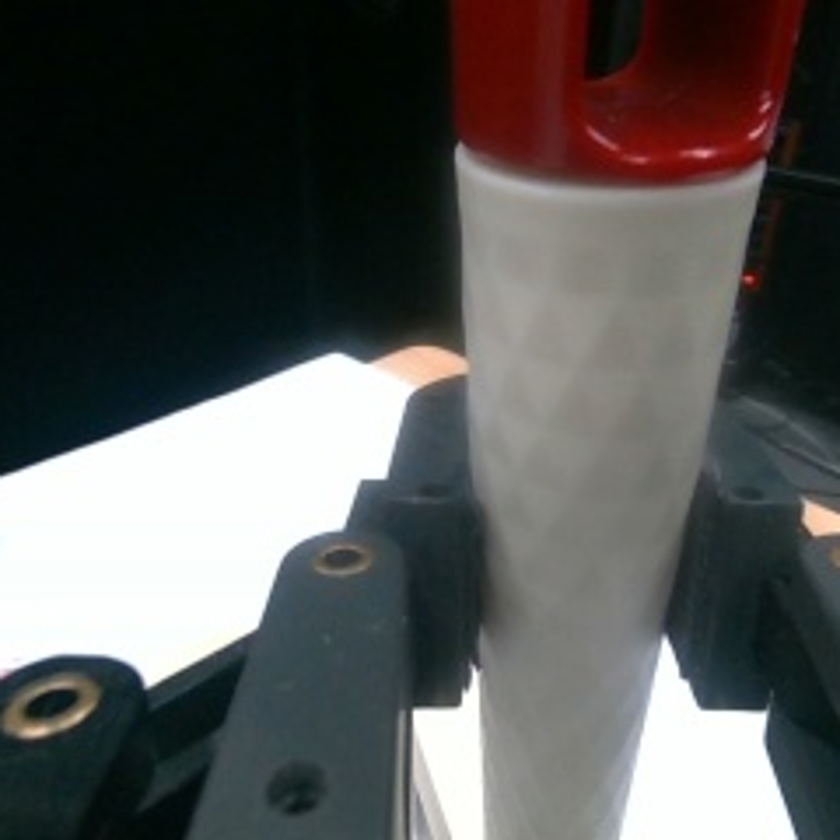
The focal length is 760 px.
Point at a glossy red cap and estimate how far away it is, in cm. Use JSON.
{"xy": [670, 120], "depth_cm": 5.8}
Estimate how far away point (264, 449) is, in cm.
48.9
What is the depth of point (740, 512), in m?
0.08
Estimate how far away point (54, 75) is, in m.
0.89
